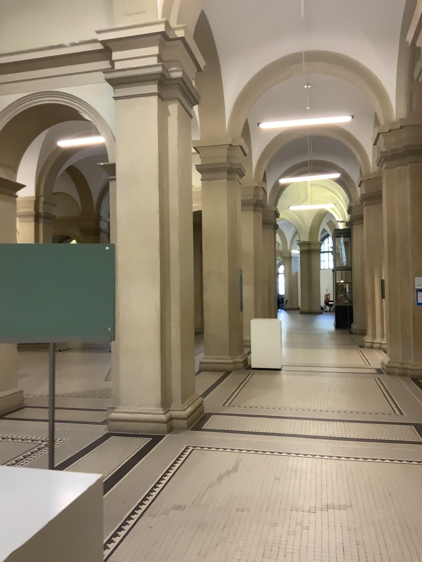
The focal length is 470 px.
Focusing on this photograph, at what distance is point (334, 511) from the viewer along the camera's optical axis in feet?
11.1

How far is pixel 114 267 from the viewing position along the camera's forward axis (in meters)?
2.00

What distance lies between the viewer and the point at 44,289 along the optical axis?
1922 millimetres

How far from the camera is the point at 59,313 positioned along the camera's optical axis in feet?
6.32

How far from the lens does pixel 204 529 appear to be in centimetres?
315

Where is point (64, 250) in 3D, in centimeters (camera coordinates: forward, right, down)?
(193, -60, -10)

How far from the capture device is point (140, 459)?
438 cm

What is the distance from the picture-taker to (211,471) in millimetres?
4105

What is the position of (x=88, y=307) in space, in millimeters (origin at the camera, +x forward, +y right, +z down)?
(1933, -502, 134)

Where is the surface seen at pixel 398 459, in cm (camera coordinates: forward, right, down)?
(437, 174, 171)

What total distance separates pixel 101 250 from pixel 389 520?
110 inches

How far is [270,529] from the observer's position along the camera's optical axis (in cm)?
314

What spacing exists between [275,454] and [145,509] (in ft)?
5.05

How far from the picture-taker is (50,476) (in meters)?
1.52
